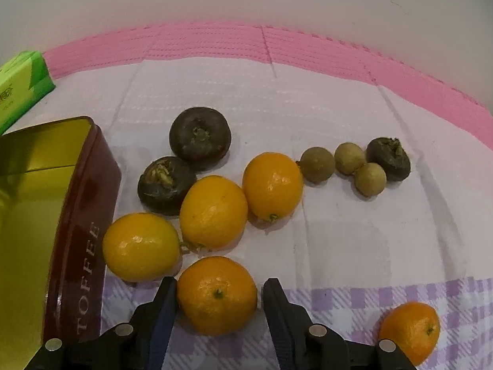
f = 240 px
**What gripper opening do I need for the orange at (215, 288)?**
About 0.032 m

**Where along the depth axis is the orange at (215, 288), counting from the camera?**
About 0.095 m

